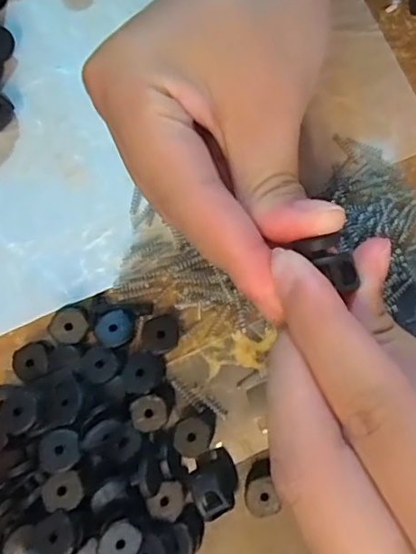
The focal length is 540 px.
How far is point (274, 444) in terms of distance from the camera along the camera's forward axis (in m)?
0.130

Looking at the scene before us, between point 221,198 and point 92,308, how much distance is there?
0.097m

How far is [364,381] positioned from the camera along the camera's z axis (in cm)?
12.2

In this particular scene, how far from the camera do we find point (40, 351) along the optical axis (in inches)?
8.70

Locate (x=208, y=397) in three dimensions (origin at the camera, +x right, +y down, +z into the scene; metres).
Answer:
(0.002, 0.044, 0.219)

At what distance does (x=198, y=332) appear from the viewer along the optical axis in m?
0.220

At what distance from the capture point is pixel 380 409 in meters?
0.119

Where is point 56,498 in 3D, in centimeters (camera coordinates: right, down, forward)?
(-4.7, 7.0, 20.6)

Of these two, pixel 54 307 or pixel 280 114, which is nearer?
pixel 280 114

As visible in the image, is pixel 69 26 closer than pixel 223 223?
No

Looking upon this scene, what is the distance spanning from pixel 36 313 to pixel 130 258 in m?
0.040

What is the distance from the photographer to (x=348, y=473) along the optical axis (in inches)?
4.90

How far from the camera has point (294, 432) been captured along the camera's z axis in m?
0.129

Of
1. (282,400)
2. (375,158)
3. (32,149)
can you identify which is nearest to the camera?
(282,400)

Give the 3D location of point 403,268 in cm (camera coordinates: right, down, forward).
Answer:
(7.8, -0.3, 20.8)

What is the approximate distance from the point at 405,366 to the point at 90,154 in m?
0.155

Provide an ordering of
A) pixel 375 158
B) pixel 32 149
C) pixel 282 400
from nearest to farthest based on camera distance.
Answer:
pixel 282 400, pixel 375 158, pixel 32 149

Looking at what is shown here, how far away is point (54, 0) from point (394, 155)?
168 millimetres

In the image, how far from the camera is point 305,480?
12.5 centimetres

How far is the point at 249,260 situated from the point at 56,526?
116 millimetres

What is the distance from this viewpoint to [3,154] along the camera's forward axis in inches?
9.38

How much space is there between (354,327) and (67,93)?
170mm

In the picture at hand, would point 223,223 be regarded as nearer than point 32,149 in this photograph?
Yes
